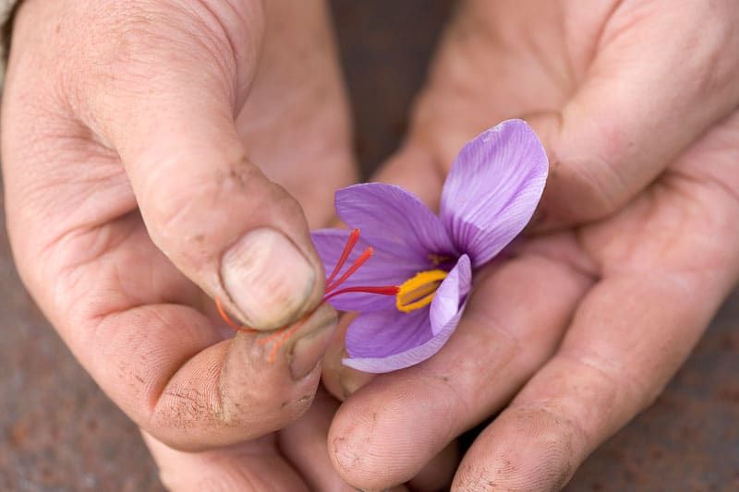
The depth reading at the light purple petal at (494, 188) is 0.226 m.
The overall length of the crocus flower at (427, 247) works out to 0.056 m.
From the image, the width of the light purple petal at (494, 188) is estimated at 0.017 m.
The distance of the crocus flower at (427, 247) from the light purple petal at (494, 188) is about 0.022 m.
